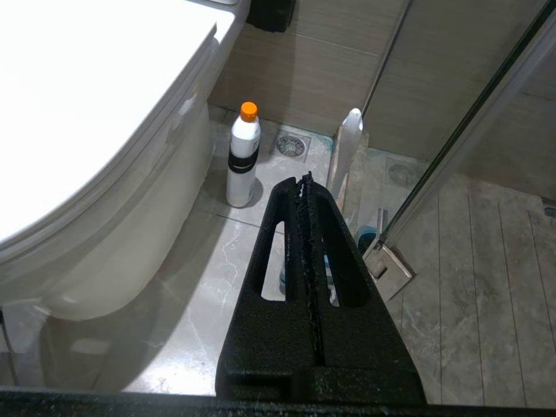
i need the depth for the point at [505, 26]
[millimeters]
Looks like 752 millimeters.
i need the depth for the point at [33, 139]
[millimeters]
Looks like 383 millimeters.
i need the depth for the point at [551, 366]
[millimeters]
Looks like 772 millimeters.
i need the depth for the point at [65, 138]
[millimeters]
Looks like 389 millimeters.
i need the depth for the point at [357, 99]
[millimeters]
Looks like 969 millimeters.
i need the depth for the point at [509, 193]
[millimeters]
Looks like 1035 millimeters.
